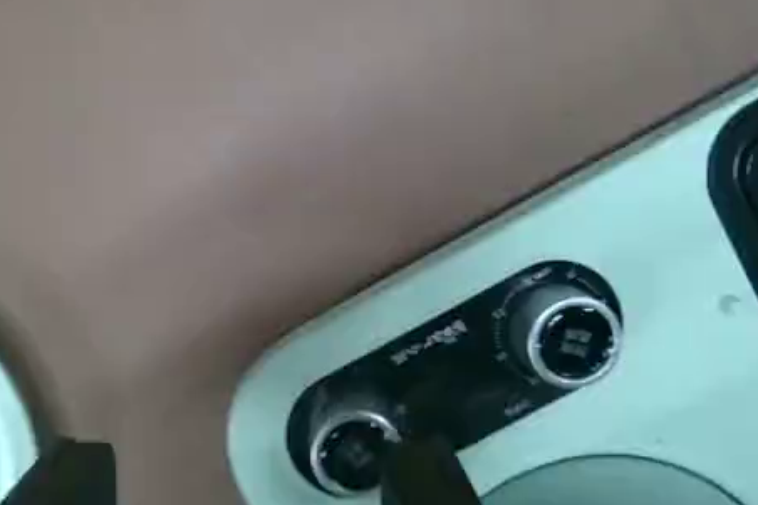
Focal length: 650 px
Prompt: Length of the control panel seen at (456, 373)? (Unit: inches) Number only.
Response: 5.0

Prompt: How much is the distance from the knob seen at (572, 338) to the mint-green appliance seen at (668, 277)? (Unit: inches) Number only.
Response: 1.9

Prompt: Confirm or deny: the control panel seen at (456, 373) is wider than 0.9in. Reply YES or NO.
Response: YES.

